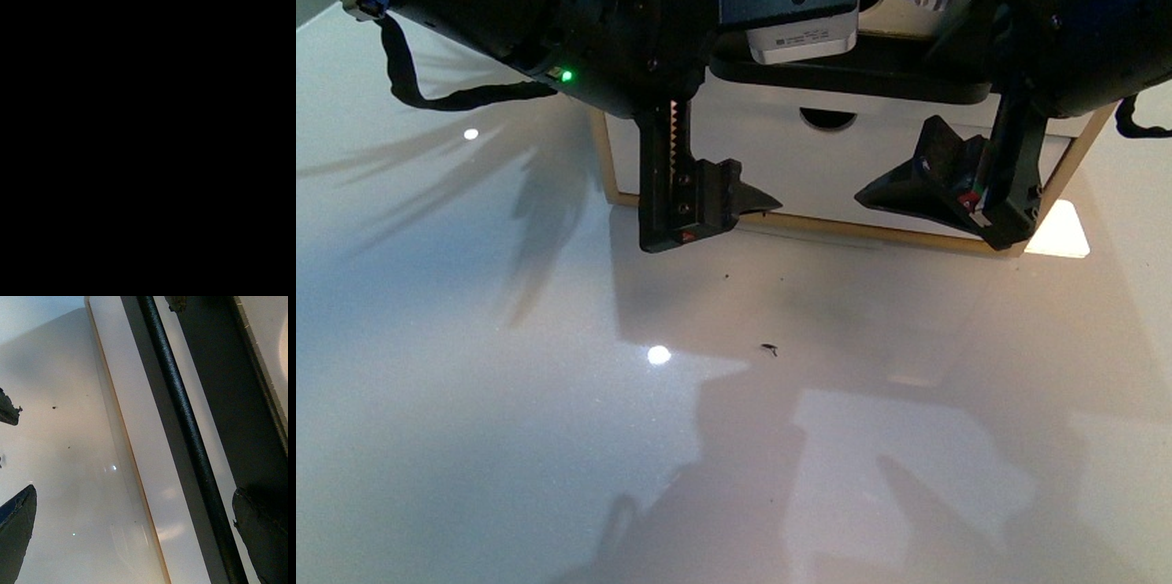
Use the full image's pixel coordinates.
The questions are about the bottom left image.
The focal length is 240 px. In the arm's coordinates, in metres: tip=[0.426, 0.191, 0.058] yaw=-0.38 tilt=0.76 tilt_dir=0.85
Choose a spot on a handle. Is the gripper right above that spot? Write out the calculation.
Handle: at (181, 416)
Going straight down, the gripper lands at: (79, 490)
Error right in the picture ≈ 0.007 m
Error up in the picture ≈ 0.029 m
Picture right, in the arm's axes = (cos(yaw), sin(yaw)) = (cos(-0.38), sin(-0.38)) = (0.929, -0.371)
Picture up, in the arm's axes = (-sin(yaw), cos(yaw)) = (0.371, 0.929)
Move = error right * picture right + error up * picture up = 0.007 * (0.929, -0.371) + 0.029 * (0.371, 0.929) = (0.017, 0.024) m
Target = tip + move = (0.426, 0.191) + (0.017, 0.024) = (0.443, 0.215) m
Distance to move = sqrt(0.017^2 + 0.024^2) = 0.029 m
Lined up (within 0.02 m)? 0.029 >= 0.02, so no
